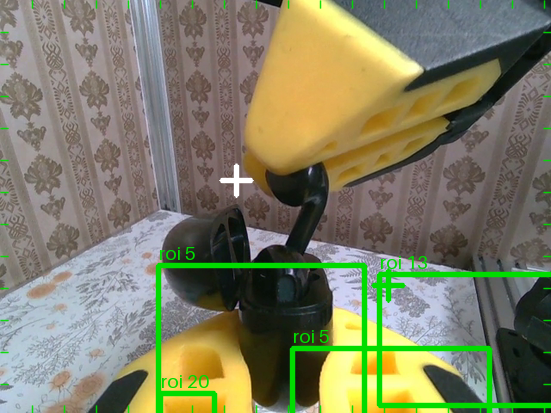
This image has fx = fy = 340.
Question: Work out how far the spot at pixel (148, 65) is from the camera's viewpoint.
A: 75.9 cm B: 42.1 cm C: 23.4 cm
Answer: A

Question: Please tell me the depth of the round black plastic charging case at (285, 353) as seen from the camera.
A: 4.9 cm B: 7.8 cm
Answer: B

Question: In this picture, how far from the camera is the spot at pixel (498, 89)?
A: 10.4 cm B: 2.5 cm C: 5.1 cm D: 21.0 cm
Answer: A

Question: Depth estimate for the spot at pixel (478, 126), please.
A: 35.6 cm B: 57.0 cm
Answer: B

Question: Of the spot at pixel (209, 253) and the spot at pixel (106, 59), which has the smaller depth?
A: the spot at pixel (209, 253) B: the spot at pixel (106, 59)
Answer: A

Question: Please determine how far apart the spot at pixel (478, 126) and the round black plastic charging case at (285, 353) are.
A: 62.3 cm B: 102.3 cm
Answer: A

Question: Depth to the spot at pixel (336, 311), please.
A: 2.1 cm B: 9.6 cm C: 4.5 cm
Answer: B

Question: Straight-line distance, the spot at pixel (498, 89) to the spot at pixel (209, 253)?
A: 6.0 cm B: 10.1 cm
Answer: B

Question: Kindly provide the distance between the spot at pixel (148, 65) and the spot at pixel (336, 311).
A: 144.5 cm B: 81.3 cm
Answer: B

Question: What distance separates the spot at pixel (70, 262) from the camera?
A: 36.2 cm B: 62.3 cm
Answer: B

